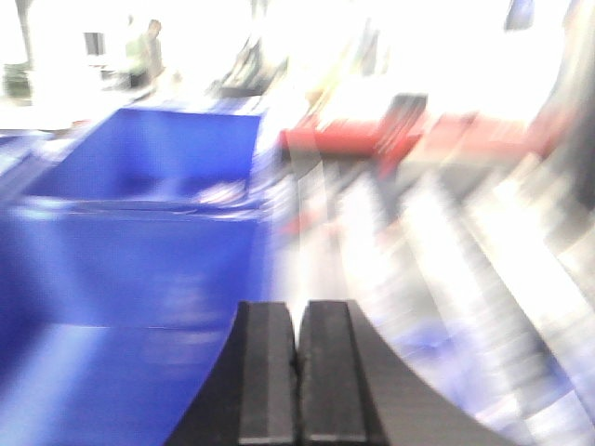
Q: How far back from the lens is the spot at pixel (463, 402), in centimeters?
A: 52.1 cm
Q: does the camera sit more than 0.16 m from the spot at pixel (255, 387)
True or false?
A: false
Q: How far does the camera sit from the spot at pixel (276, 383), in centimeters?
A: 9.1 cm
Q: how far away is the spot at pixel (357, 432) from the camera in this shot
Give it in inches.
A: 3.2 in
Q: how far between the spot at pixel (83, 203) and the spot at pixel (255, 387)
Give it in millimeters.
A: 535 mm
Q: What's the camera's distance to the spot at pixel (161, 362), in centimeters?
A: 57.4 cm
